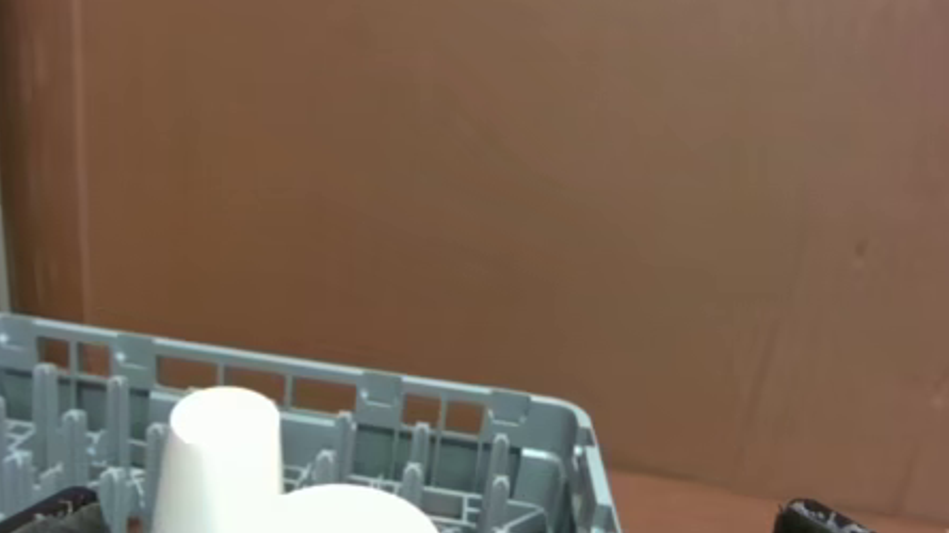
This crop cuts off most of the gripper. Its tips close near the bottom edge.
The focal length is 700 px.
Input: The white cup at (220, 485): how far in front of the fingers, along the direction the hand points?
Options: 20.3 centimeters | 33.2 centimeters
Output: 20.3 centimeters
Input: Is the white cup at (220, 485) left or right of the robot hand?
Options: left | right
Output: left
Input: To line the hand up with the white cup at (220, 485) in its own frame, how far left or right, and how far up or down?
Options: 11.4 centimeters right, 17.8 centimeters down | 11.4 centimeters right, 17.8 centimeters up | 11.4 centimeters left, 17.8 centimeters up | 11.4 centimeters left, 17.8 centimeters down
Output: 11.4 centimeters left, 17.8 centimeters down
